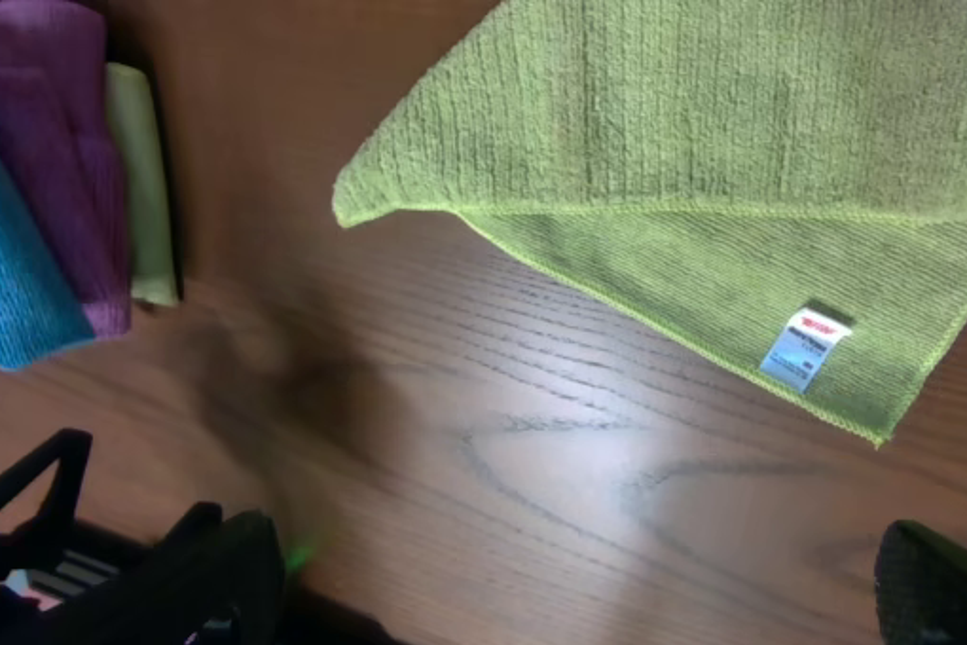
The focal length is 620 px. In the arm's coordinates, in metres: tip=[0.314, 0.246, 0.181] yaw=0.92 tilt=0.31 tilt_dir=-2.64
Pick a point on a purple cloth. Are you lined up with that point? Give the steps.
Purple cloth: at (33, 35)
Where the gripper would land: (697, 291)
Error right in the picture ≈ -0.327 m
Error up in the picture ≈ 0.114 m
Picture right, in the arm's axes = (cos(yaw), sin(yaw)) = (cos(0.92), sin(0.92)) = (0.606, 0.796)
Picture up, in the arm's axes = (-sin(yaw), cos(yaw)) = (-0.796, 0.606)
Move = error right · picture right + error up · picture up = -0.327 · (0.606, 0.796) + 0.114 · (-0.796, 0.606) = (-0.289, -0.191) m
New position = tip + move = (0.314, 0.246) + (-0.289, -0.191) = (0.025, 0.055) m
Distance to move = √((-0.289)² + (-0.191)²) = 0.346 m
Lined up (within 0.02 m)? 0.346 ≥ 0.02, so no
